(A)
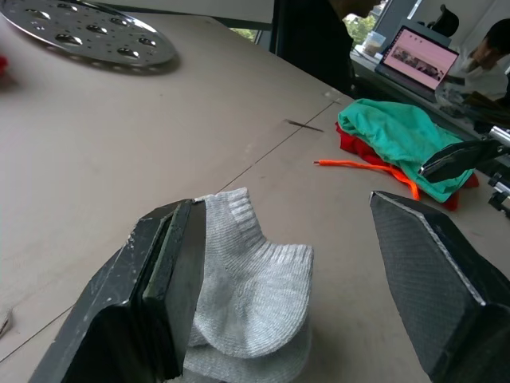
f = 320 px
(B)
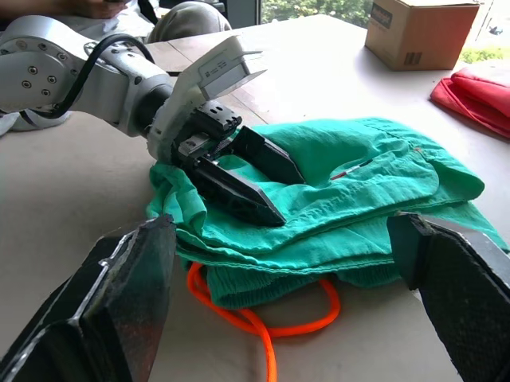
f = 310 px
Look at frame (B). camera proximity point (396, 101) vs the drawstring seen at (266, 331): the drawstring seen at (266, 331)
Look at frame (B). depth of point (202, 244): 18.5 centimeters
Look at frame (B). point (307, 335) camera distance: 17.6 centimeters
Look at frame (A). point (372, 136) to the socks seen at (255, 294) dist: 31.4 centimeters
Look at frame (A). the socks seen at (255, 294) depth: 14.9 centimeters
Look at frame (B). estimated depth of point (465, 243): 7.0 centimeters
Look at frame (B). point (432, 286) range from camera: 8.0 centimeters
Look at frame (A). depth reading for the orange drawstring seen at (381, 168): 40.9 centimeters
